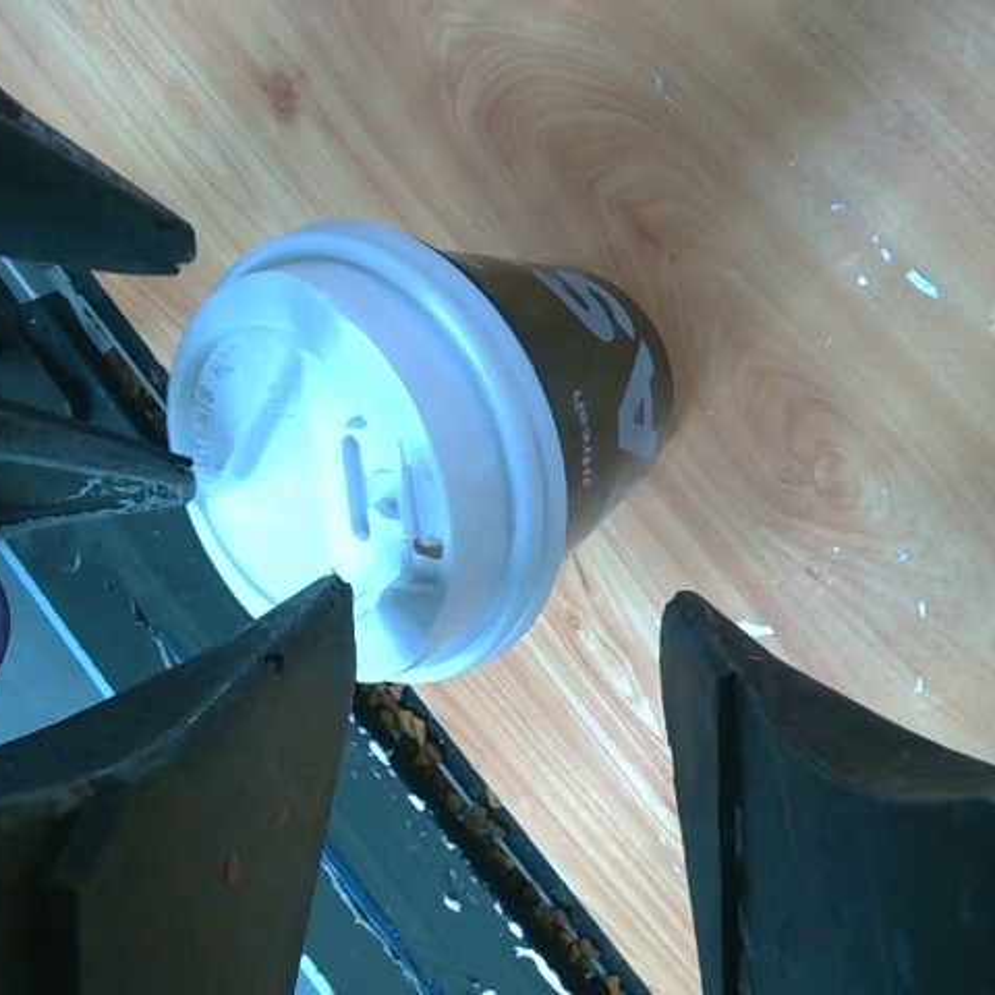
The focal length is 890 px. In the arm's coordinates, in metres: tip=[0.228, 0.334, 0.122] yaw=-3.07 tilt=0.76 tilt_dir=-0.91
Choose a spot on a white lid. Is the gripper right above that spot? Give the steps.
White lid: at (363, 430)
Going straight down, the gripper lands at: (526, 586)
Error right in the picture ≈ -0.026 m
Error up in the picture ≈ 0.027 m
Picture right, in the arm's axes = (cos(yaw), sin(yaw)) = (cos(-3.07), sin(-3.07)) = (-0.997, -0.072)
Picture up, in the arm's axes = (-sin(yaw), cos(yaw)) = (0.072, -0.997)
Move = error right · picture right + error up · picture up = -0.026 · (-0.997, -0.072) + 0.027 · (0.072, -0.997) = (0.028, -0.025) m
Target = tip + move = (0.228, 0.334) + (0.028, -0.025) = (0.256, 0.309) m
Length of the move = √(0.028² + (-0.025)²) = 0.038 m
Lined up (within 0.02 m)? 0.038 ≥ 0.02, so no
